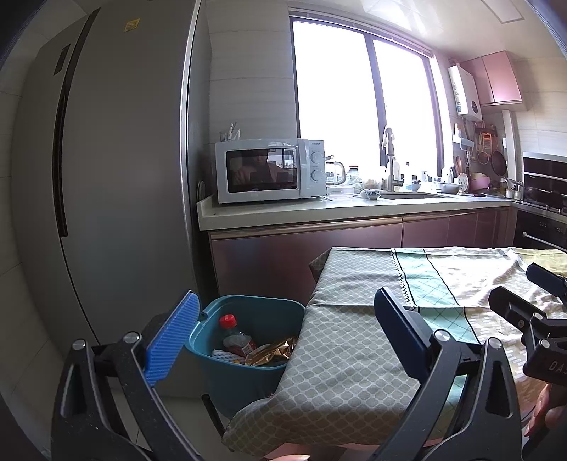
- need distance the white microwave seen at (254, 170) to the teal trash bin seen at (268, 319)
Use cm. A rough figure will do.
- 58 cm.
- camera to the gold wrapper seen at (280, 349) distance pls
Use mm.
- 344 mm.
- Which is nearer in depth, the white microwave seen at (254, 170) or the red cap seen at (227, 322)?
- The red cap.
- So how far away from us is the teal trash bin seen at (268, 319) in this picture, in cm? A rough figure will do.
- 43 cm.
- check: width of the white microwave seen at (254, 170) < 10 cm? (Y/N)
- N.
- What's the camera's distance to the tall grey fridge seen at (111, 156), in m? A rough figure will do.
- 0.44 m.
